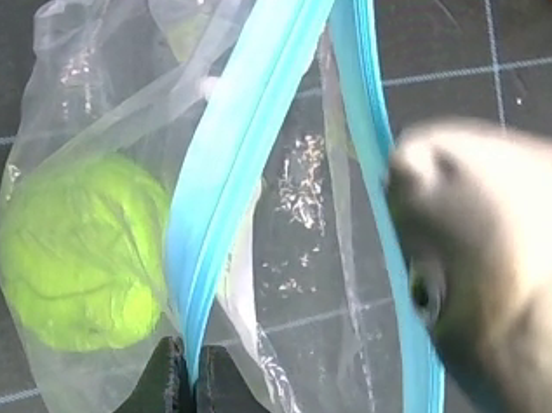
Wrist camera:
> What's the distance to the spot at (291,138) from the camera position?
Close to 13.3 in.
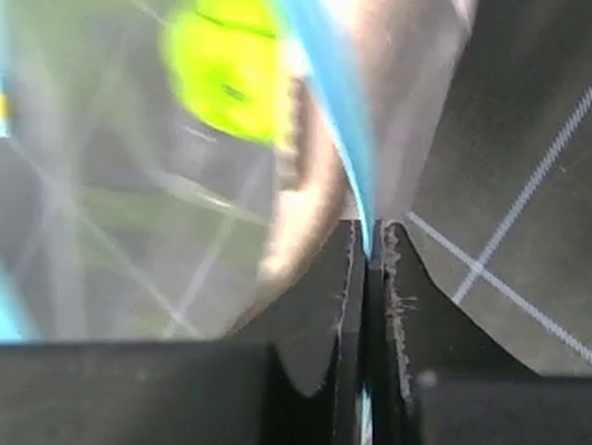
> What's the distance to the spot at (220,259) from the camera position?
Close to 13.1 in.
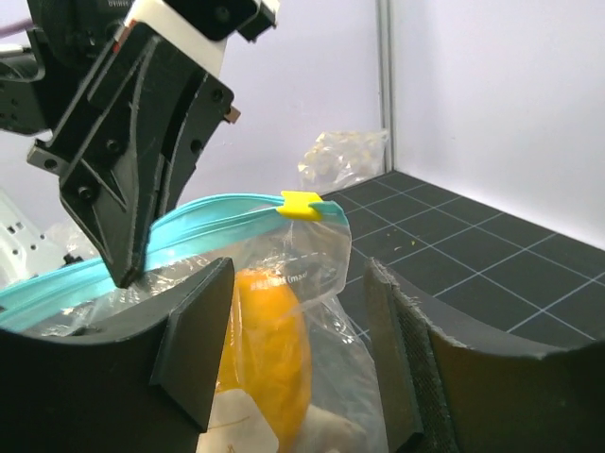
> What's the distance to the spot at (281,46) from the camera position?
Close to 30.6 in.
